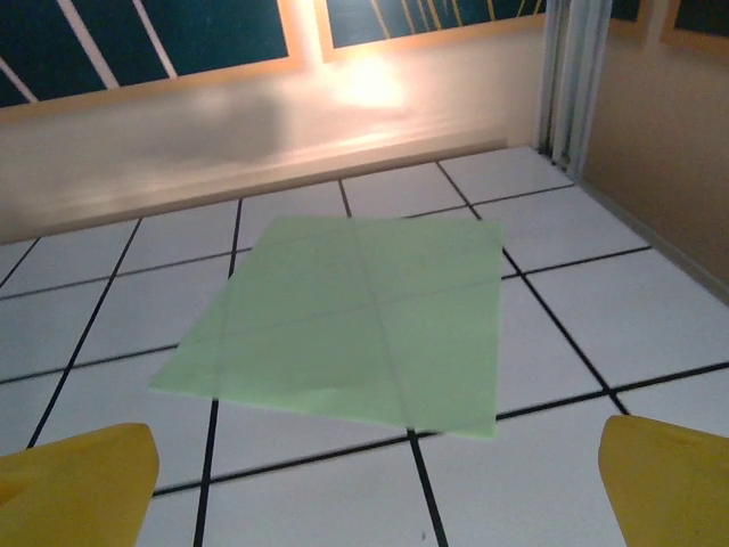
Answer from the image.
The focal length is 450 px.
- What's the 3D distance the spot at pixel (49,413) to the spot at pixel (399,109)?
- About 388mm apart.
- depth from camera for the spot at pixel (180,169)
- The depth is 454mm.
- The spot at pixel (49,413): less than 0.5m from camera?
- Yes.
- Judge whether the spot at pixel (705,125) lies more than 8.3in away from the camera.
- Yes.
